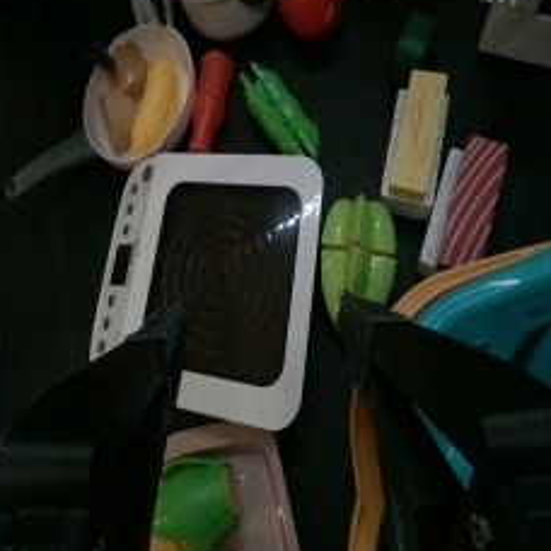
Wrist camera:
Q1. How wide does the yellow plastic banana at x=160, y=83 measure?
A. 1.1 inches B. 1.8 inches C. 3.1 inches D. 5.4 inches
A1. A. 1.1 inches

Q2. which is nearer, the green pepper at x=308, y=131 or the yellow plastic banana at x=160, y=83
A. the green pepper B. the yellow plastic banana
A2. A. the green pepper

